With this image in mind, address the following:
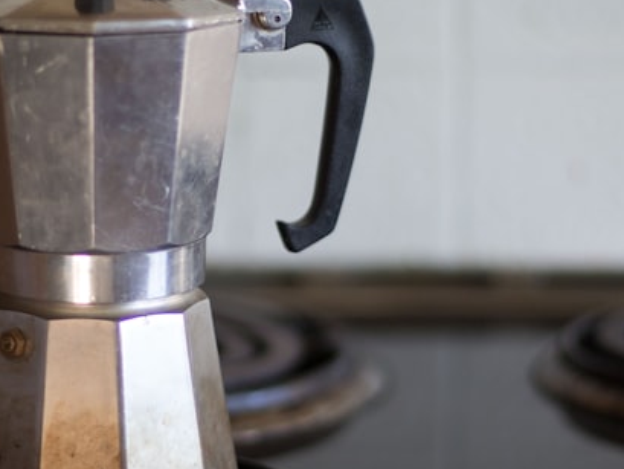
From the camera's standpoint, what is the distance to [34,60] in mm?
574

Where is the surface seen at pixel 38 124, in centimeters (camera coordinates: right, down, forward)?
(-10, -4, 58)

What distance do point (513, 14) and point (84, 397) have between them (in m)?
0.54

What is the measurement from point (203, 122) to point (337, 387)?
1.01ft

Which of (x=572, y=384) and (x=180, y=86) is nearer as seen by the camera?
(x=180, y=86)

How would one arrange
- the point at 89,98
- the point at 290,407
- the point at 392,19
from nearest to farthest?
the point at 89,98
the point at 290,407
the point at 392,19

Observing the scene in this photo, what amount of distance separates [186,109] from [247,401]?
28cm

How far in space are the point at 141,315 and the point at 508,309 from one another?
0.51m

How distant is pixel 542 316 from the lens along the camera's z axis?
108 cm

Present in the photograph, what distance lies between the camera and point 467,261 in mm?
1097

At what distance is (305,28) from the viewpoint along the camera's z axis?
2.13 ft

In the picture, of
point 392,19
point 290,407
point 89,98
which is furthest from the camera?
point 392,19

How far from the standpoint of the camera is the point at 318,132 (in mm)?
1057

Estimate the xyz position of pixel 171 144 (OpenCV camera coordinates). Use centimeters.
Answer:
(-5, -3, 60)

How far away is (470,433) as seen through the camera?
2.81ft

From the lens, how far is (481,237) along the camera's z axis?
109 cm

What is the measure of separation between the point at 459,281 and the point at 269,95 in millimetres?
183

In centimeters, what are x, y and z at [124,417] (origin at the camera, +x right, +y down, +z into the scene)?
(-7, 7, 61)

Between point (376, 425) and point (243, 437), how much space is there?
8cm

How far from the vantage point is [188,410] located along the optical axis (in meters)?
0.62

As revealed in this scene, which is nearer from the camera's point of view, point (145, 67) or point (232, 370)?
point (145, 67)

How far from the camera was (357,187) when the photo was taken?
107 cm
